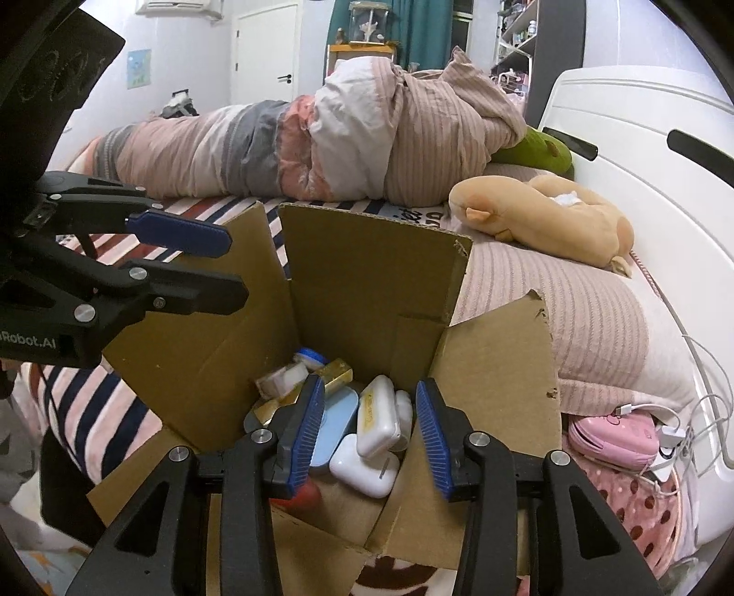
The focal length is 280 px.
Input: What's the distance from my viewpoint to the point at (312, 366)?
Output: 230 mm.
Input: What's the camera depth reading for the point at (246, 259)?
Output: 185 mm.
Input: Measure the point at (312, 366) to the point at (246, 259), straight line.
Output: 102 mm.
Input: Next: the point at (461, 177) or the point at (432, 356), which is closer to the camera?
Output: The point at (432, 356).
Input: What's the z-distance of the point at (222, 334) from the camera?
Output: 176 mm.
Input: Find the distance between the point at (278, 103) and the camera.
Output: 549 mm.
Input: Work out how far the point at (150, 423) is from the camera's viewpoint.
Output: 214 mm.
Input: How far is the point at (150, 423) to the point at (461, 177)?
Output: 651 mm.
